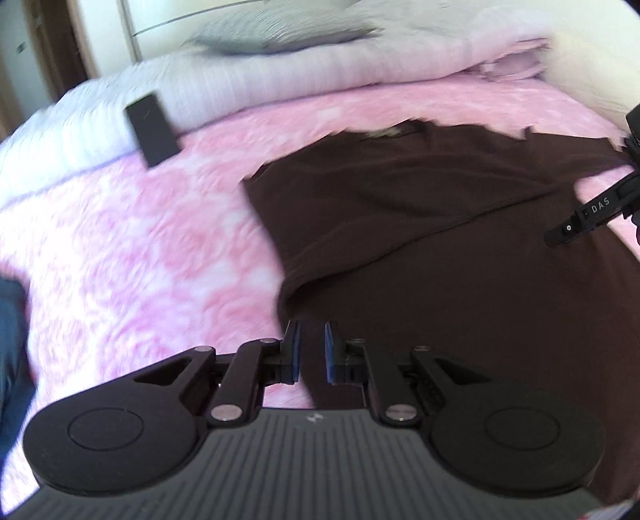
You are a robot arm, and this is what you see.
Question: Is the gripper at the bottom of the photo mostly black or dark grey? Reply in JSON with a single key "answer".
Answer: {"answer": "yes"}

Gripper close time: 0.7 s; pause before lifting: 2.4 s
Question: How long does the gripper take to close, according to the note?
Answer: The gripper takes 0.7 s to close.

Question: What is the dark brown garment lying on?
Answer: A pink patterned bedspread

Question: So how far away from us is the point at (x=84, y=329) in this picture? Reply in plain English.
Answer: The distance from the camera to the point at (x=84, y=329) comes out to 10.4 in.

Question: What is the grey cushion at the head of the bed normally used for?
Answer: Resting your head on

